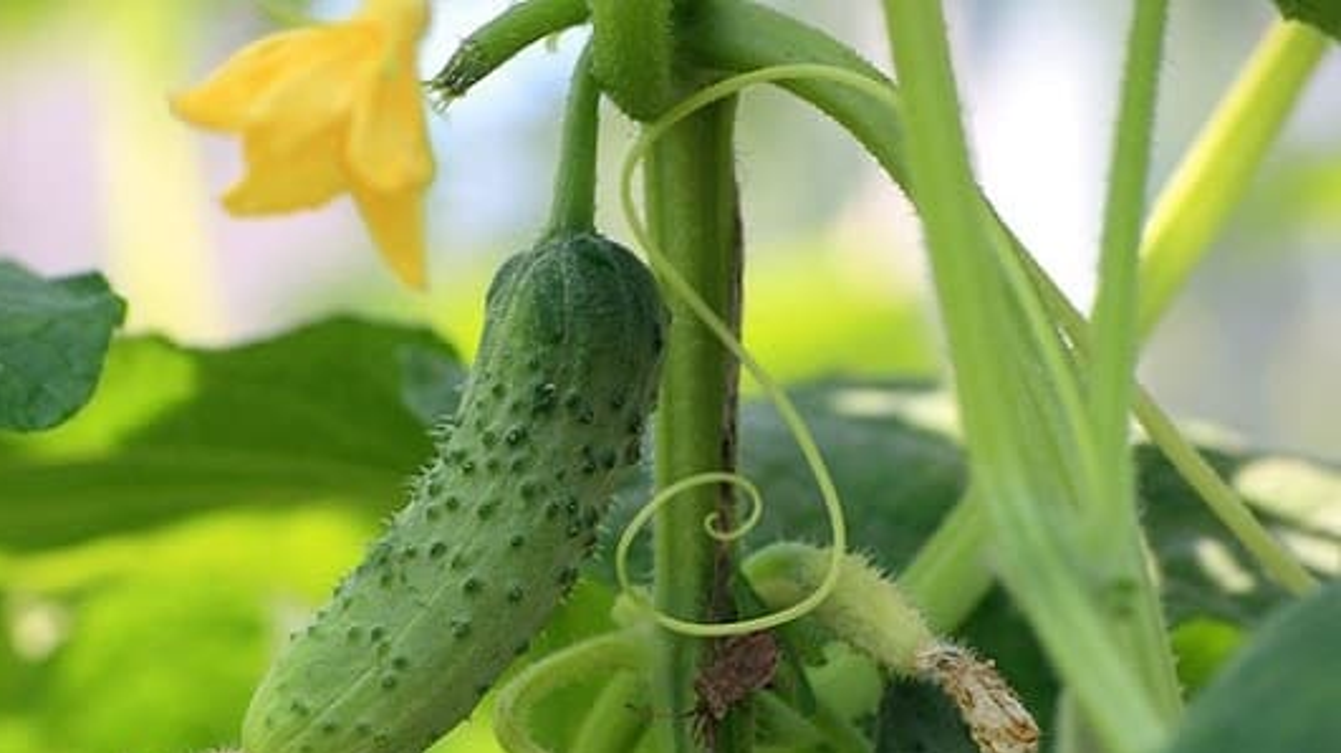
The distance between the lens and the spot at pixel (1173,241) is eighty-three centimetres.
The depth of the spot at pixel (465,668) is sixty-five centimetres.
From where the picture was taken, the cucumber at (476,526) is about sixty-six centimetres away.
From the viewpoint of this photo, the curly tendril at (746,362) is sixty-seven centimetres away.
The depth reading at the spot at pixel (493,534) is sixty-five centimetres.
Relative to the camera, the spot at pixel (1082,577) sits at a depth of fifty-four centimetres.
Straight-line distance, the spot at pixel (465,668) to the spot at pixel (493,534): two centimetres.
